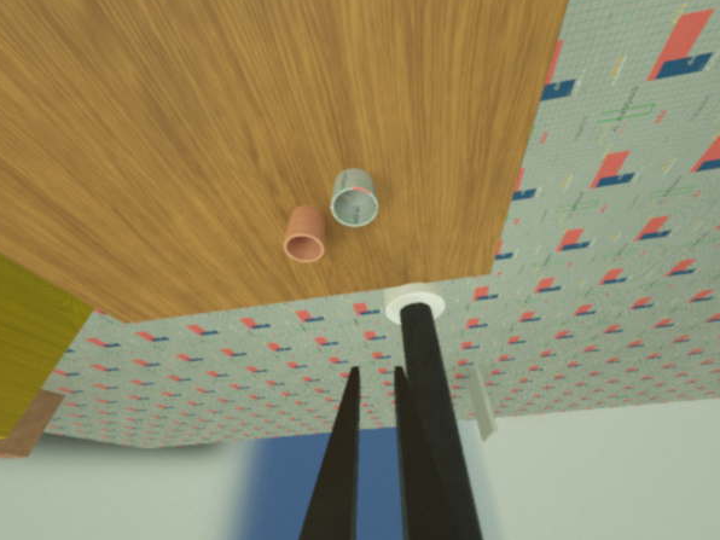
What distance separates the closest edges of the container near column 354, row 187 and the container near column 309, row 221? approx. 2.3 cm
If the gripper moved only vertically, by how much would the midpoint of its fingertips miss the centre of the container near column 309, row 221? approx. 10.3 cm
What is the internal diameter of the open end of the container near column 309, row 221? approx. 3.3 cm
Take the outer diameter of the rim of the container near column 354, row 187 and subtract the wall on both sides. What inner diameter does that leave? approx. 3.8 cm
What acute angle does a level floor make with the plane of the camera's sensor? approx. 49°
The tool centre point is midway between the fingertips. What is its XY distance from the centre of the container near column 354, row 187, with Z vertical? approx. 4.7 cm
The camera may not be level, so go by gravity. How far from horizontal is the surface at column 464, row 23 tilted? approx. 0°
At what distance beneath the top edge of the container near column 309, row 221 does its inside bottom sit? approx. 4.1 cm
